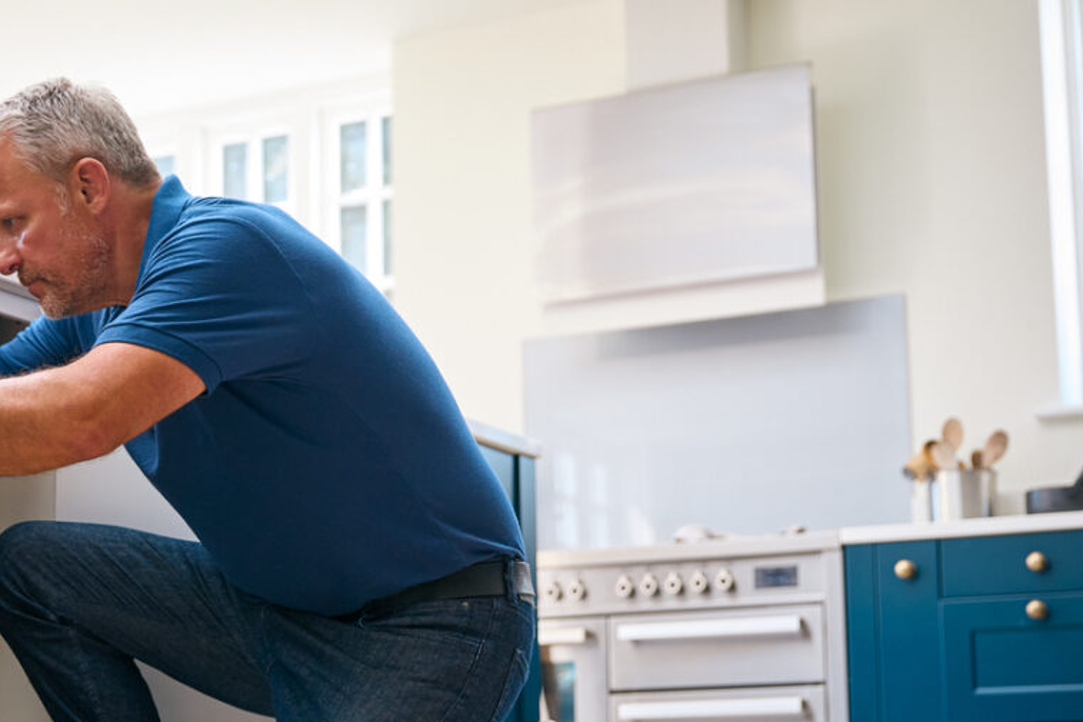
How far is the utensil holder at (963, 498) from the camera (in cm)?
431.6
